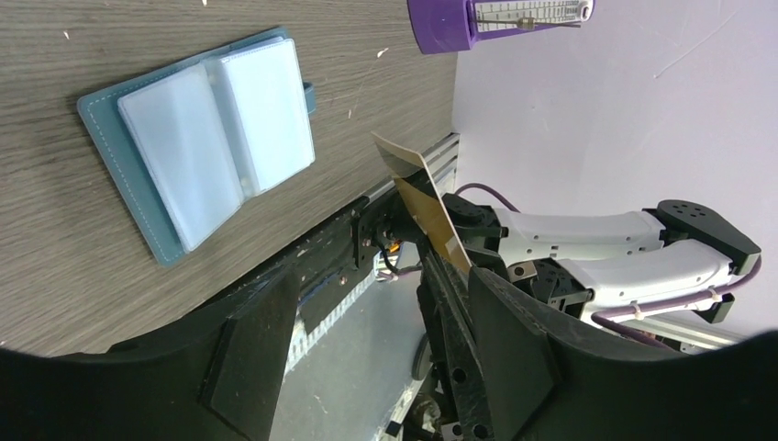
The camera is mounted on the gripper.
measured fingertip distance to the light-blue card holder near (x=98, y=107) - 15.5 cm.
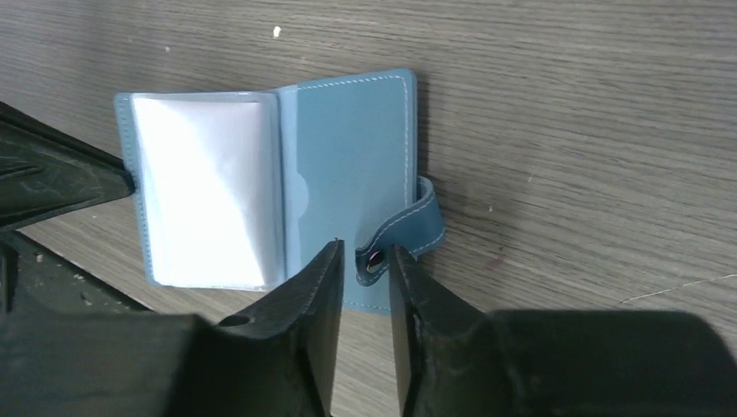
measured fingertip distance to the card holder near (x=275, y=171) - 6.2 cm.
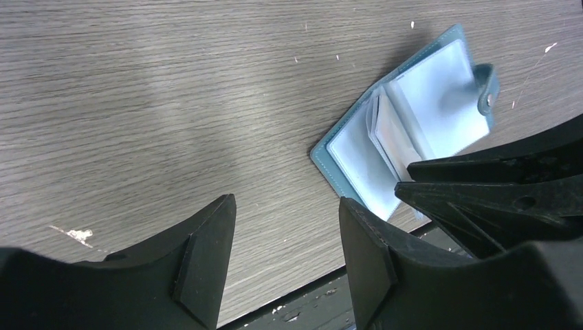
measured fingertip distance to the light-blue card holder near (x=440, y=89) - 16.8 cm.
